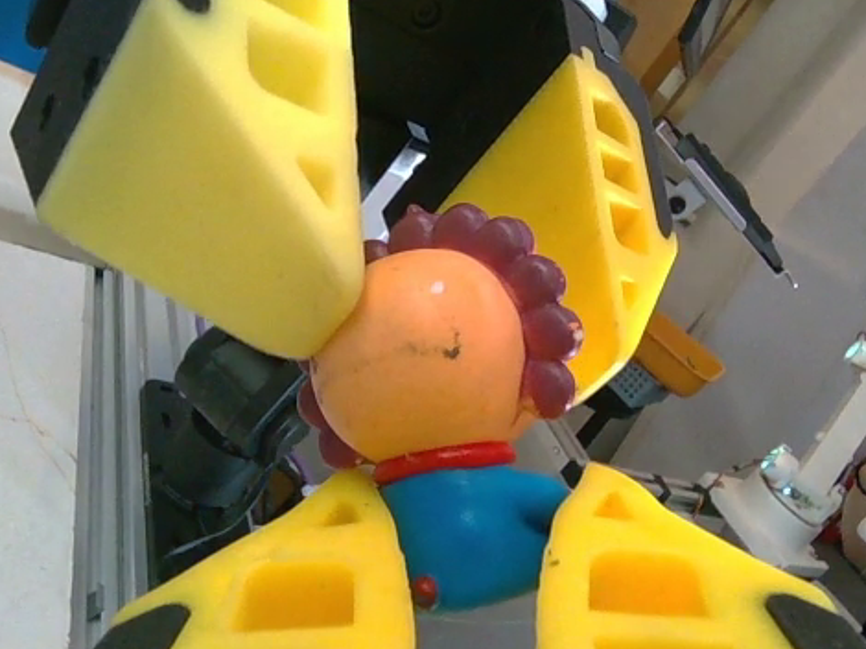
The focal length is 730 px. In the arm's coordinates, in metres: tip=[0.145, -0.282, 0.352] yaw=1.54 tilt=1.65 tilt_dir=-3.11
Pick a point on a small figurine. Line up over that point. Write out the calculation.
Small figurine: pixel (430, 354)
Going straight down, the gripper lands at: (477, 521)
Offset right in the image ≈ -0.019 m
Offset up in the image ≈ -0.006 m (measured parallel to the ground, though from here the point appears above the landing spot)
Image right, in the arm's axes = (cos(yaw), sin(yaw)) = (cos(1.54), sin(1.54)) = (0.031, 1.000)
Image up, in the arm's axes = (-sin(yaw), cos(yaw)) = (-1.000, 0.031)
Move = offset right × image right + offset up × image up = -0.019 × (0.031, 1.000) + (-0.006) × (-1.000, 0.031) = (0.005, -0.019) m
New position = tip + move = (0.145, -0.282) + (0.005, -0.019) = (0.150, -0.301) m
Distance to move = √(0.005² + (-0.019)²) = 0.01965 m
Lined up before moving (within 0.02 m)? 0.01965 < 0.02, so yes
